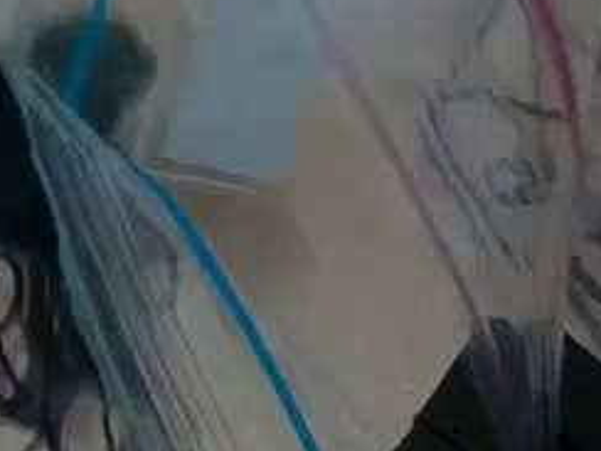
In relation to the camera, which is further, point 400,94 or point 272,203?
point 272,203

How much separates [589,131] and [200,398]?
0.575 ft

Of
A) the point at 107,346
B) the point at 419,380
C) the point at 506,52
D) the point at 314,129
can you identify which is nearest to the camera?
the point at 506,52

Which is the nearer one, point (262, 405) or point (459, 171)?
point (459, 171)

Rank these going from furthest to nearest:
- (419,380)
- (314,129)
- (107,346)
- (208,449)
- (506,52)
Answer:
1. (107,346)
2. (208,449)
3. (314,129)
4. (419,380)
5. (506,52)

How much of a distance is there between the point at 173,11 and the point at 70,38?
61 millimetres

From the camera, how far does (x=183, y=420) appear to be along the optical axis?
31.5 centimetres

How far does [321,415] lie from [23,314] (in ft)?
0.52

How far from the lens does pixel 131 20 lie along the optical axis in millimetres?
332

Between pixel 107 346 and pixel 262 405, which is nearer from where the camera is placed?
pixel 262 405

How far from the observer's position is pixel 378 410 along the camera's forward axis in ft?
0.86

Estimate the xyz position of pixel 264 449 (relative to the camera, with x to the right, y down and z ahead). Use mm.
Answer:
(-11, 79, 291)

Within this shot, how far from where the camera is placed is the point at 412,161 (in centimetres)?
25.4

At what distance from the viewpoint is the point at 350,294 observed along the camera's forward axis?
0.27m

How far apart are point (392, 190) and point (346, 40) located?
0.05 m

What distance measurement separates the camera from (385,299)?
0.26 metres

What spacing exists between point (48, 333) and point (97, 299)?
0.105ft

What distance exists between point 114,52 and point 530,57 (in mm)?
180

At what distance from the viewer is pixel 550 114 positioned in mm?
224

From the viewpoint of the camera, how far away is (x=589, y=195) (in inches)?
8.55

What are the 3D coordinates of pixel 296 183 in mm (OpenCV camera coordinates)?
(0, -15, 283)

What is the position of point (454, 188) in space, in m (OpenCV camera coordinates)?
(0.048, -0.011, 0.244)

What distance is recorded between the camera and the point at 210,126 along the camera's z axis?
0.31 metres
